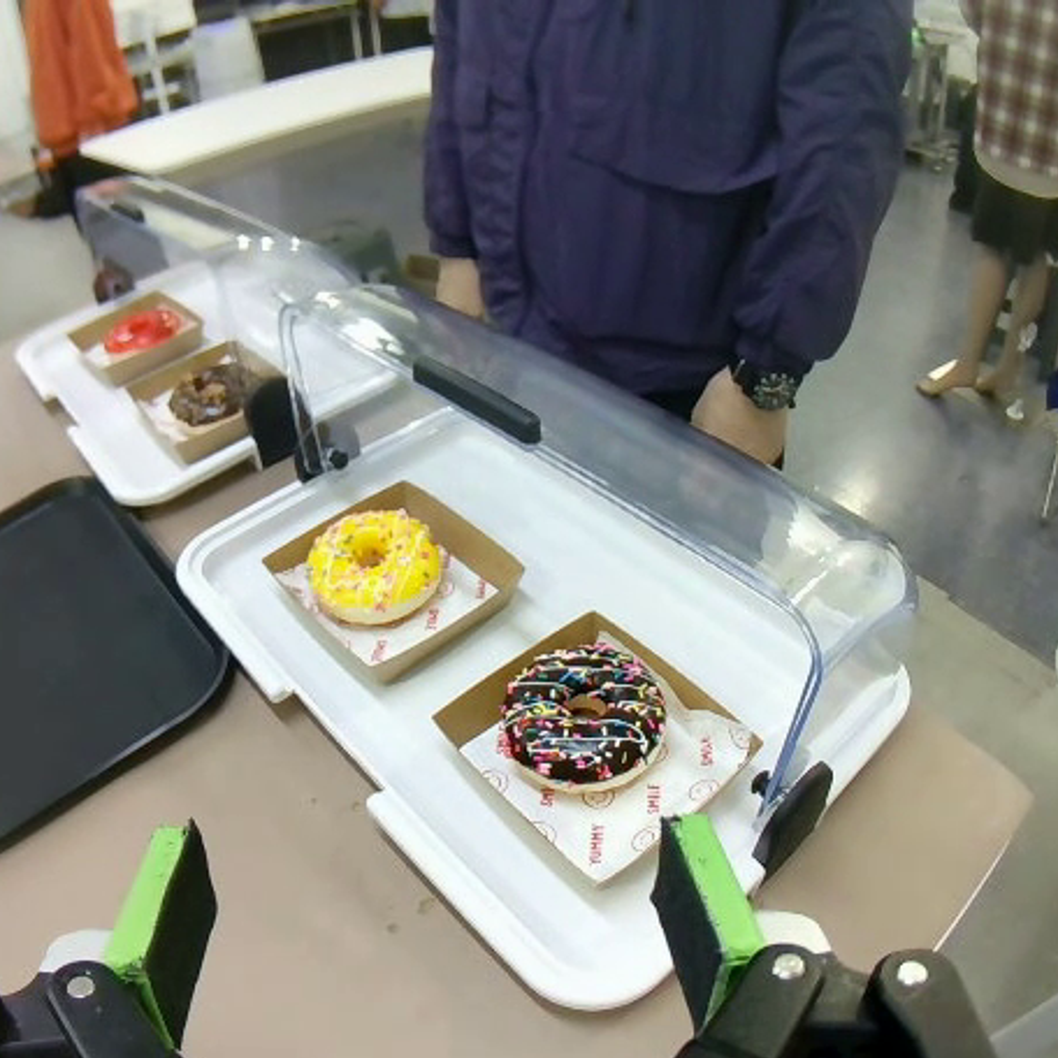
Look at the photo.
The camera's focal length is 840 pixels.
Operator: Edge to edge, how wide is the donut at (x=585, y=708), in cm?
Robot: Roughly 9 centimetres
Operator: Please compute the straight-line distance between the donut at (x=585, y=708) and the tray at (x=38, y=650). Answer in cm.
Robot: Roughly 41 centimetres
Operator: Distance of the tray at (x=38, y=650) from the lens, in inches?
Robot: Roughly 23 inches
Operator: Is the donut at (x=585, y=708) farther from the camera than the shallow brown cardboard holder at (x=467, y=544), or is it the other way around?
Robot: The shallow brown cardboard holder
